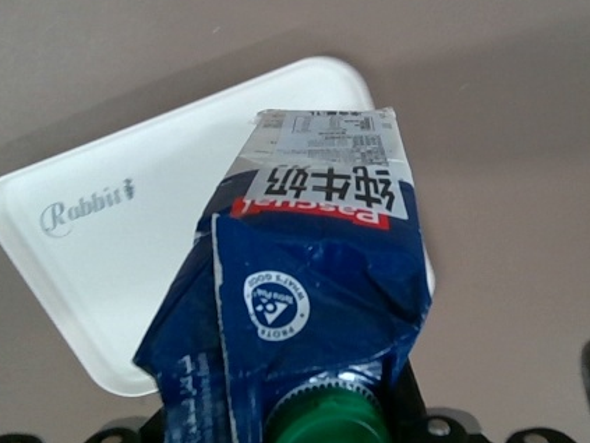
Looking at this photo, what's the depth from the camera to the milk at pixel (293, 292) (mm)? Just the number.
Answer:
124
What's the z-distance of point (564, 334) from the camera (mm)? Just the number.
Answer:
441
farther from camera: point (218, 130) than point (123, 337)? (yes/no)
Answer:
no
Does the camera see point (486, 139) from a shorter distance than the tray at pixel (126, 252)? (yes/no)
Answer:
yes
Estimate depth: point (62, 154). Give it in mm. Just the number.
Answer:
404
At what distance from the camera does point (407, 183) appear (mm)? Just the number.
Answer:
178
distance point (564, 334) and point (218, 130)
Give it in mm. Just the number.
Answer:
326
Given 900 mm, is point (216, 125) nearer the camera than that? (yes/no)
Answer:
yes
